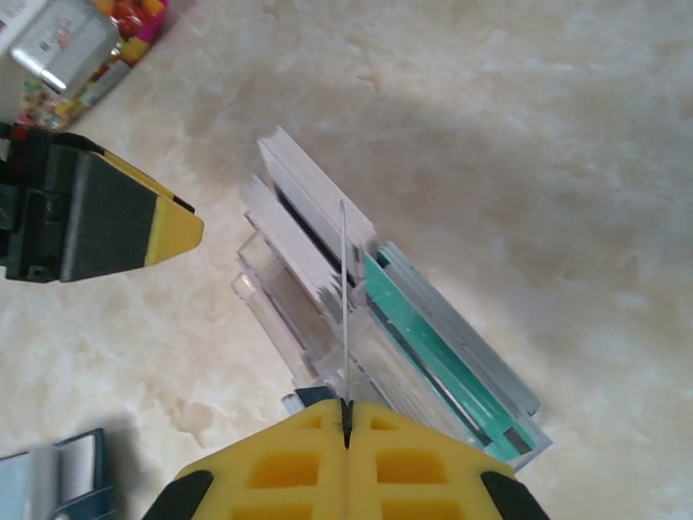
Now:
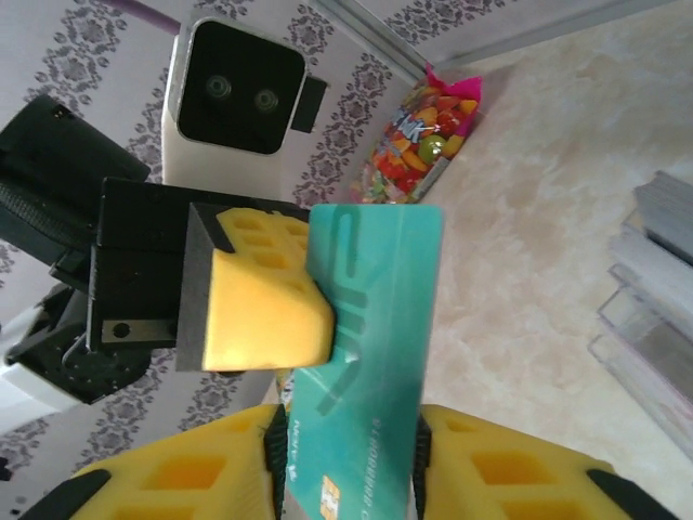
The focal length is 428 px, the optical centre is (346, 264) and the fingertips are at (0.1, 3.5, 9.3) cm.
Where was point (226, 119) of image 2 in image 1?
out of view
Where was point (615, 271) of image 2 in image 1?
[249, 216]
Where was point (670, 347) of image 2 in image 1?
[290, 289]
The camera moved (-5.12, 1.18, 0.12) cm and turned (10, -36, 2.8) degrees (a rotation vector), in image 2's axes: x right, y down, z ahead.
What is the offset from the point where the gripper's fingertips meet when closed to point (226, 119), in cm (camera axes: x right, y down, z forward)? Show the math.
Same point in image 1: out of view, so can't triangulate
Estimated depth ≈ 16.0 cm
Right of the camera = (x - centre x) × depth / focal length = (226 - 346) × 16.0 / 428 = -4.5 cm
Down from the camera = (y - centre y) × depth / focal length = (119 - 264) × 16.0 / 428 = -5.4 cm
From the fingertips = (right, down, depth) - fingertips = (-4.5, -5.4, 16.0) - (0.1, 3.5, 9.3) = (-4.6, -8.9, 6.7) cm
If I closed now, would that point be between the fingertips? no
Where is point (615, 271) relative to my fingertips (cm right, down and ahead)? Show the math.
Same point in image 1: (249, 216)
Lens distortion: small
Without the rotation = (249, 216) rotated by (-10, 36, -2.8) degrees = (530, 291)
Shift in x = 530 - 615 = -85 px
Pixels from centre = 530 - 346 = 184 px
Depth = (focal length × move right - pixels from centre × move ahead) / shift = (428 × (-5.12) - 184 × 0.12) / (-85) = (-2191.36 - 22.08) / (-85) = -2213.44 / (-85) = 26.0 cm
Right of the camera ≈ 16.6 cm
Down from the camera ≈ 0.4 cm
From the fingertips = (right, down, depth) - fingertips = (16.6, 0.4, 26.0) - (0.1, 3.5, 9.3) = (16.5, -3.1, 16.7) cm
If I closed now, would that point be between the fingertips? no
